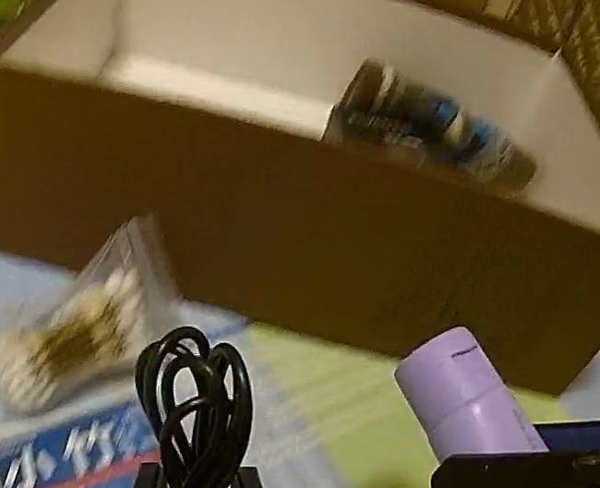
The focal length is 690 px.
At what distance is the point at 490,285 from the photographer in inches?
13.00

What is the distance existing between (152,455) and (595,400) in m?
0.28

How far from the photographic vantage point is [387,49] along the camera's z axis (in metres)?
0.51

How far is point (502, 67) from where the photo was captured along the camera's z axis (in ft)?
1.67

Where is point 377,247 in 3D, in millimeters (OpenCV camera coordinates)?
(36, 1, 322)

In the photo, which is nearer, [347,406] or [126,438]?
[126,438]

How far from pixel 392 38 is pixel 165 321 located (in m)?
0.29

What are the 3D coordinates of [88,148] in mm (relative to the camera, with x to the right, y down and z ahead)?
(-95, -45, 300)

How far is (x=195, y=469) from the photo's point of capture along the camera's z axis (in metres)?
0.14

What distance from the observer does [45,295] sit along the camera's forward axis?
34.1 centimetres

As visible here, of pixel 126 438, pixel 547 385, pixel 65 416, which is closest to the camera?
pixel 126 438

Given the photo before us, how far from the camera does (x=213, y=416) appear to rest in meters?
0.15

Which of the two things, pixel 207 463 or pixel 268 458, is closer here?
pixel 207 463

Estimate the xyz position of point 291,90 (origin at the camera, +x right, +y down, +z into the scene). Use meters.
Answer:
(-0.005, -0.123, 0.542)

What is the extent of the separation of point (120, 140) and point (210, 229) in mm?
61

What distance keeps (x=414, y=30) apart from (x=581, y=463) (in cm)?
40.7

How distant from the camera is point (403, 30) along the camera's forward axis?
0.50 metres

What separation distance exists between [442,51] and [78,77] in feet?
1.04

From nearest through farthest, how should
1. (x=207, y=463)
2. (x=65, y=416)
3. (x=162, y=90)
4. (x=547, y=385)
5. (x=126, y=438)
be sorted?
(x=207, y=463) → (x=126, y=438) → (x=65, y=416) → (x=547, y=385) → (x=162, y=90)

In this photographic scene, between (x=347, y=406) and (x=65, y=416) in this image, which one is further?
(x=347, y=406)

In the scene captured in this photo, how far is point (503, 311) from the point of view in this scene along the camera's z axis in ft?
1.12

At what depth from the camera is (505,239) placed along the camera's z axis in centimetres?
31.1

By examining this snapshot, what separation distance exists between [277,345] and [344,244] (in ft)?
0.24
